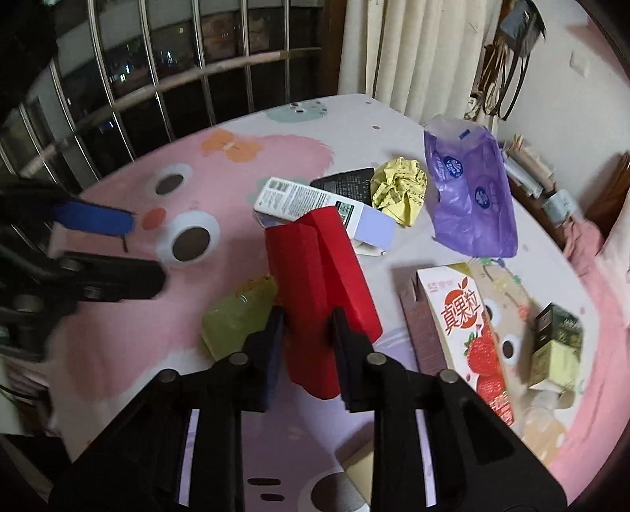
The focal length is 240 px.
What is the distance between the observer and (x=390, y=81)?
452 millimetres

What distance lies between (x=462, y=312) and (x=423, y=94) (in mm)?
625

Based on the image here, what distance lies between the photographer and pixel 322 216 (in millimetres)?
132

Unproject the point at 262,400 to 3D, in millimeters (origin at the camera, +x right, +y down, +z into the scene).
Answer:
(-14, 46, 61)

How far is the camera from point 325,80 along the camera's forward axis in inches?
24.33

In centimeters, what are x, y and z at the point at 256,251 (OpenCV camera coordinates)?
(-4.5, 0.4, 20.8)

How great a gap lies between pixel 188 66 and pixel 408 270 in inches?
25.44

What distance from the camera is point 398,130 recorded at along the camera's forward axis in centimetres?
35.6

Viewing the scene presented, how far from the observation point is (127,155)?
48.0cm

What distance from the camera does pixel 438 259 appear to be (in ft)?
0.675

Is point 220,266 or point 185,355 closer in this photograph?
point 185,355

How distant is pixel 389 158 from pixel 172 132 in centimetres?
55.2

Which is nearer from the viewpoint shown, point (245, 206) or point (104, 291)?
point (104, 291)

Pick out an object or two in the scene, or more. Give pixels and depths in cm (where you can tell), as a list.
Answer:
- green wrapper (236, 315): 12.5 cm
- strawberry drink carton (468, 327): 12.7 cm
- dark green box (557, 338)
- red carton (315, 275): 11.4 cm

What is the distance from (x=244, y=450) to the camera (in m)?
0.114

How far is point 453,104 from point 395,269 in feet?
2.177

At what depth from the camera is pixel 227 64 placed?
1.533 ft

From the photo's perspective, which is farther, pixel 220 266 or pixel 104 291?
pixel 220 266
